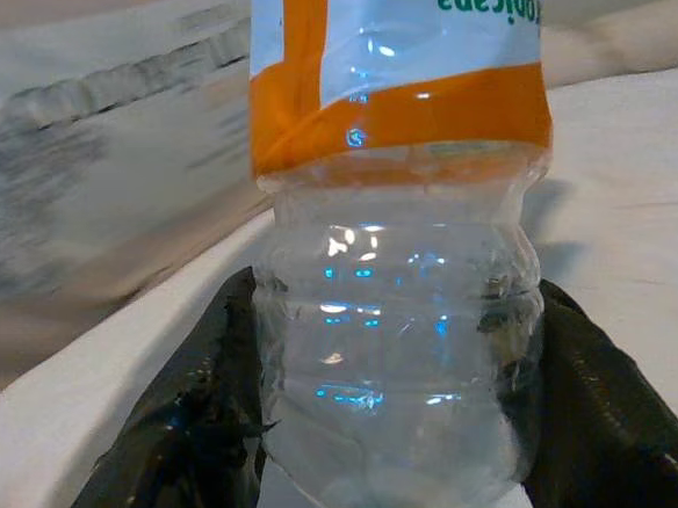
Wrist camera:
| range to the point at (412, 481) | 7 centimeters. |
| the point at (359, 471) depth | 8 centimeters. |
| depth to the point at (485, 382) | 7 centimeters. |
| camera-to-point at (451, 480) distance | 7 centimeters. |
| the point at (359, 471) ↔ the point at (550, 319) distance | 4 centimeters. |
| measured distance the point at (412, 481) to the point at (590, 416) | 3 centimeters. |
